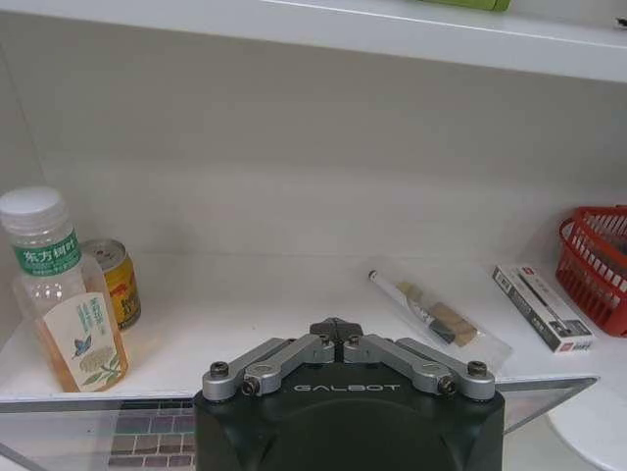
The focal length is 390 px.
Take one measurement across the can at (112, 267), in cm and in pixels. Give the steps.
Real span ≈ 9.4 cm
Opposite edges: (99, 239), (136, 318)
Span in pixels = sqrt((136 - 99)^2 + (318 - 239)^2) = 87 px
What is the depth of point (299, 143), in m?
0.459
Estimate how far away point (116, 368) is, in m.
0.356
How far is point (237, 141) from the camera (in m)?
0.451
